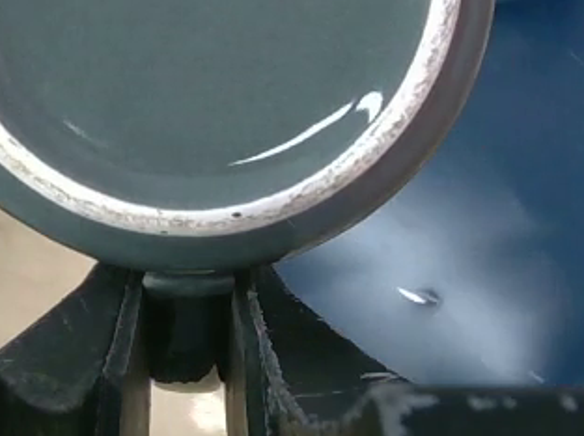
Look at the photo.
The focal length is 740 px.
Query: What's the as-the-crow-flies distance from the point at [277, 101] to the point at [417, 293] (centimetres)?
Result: 33.9 cm
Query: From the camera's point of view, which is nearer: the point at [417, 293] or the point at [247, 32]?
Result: the point at [247, 32]
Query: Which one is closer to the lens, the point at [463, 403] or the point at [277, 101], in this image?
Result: the point at [463, 403]
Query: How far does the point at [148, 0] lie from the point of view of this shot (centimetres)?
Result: 9.0 cm
